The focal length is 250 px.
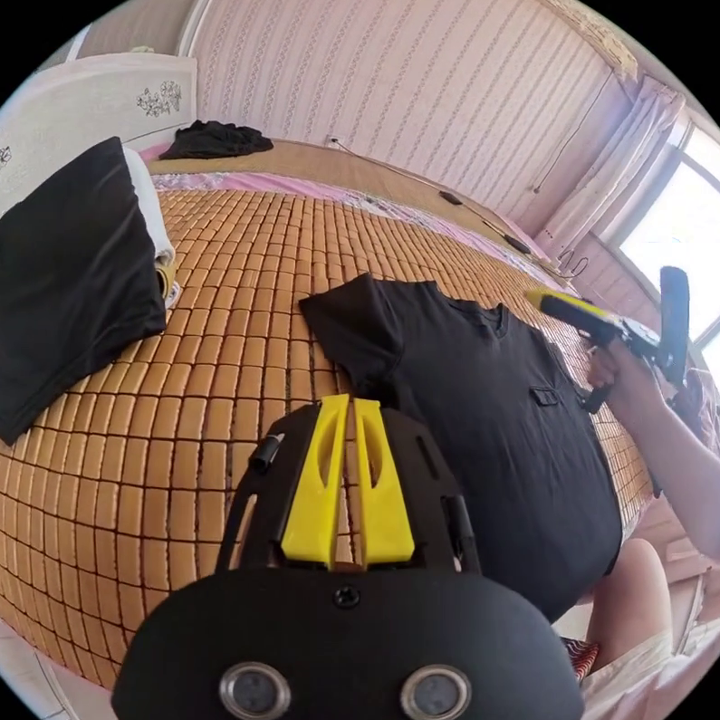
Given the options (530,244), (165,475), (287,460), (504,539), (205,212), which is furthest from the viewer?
(530,244)

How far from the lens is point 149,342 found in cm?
24.0

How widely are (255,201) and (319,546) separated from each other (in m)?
0.684

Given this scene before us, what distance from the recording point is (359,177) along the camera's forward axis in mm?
947

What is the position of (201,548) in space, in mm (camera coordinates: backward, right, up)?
(-142, -128, -145)

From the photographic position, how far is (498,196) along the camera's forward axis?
1717 mm

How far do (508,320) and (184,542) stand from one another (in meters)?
0.668

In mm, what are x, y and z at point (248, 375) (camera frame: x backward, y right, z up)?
(-251, -116, -14)

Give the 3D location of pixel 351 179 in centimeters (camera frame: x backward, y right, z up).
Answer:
(-88.6, -3.1, 72.1)

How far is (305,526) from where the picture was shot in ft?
0.195

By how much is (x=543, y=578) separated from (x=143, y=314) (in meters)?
0.566

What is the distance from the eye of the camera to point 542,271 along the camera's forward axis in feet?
3.696

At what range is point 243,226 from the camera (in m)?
0.435

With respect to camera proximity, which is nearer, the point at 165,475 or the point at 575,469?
the point at 165,475

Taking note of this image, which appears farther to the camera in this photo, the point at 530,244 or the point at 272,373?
the point at 530,244

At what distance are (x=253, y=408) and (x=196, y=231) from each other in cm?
38.3

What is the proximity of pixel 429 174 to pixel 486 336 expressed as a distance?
1785 mm

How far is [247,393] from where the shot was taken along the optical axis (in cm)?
23.8

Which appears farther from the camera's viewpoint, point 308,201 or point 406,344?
point 308,201

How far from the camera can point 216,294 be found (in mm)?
310

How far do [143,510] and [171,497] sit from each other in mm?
30

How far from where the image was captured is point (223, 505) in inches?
6.65

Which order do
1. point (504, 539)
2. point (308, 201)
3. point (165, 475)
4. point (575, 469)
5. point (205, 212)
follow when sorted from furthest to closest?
point (308, 201) > point (205, 212) > point (575, 469) > point (504, 539) > point (165, 475)
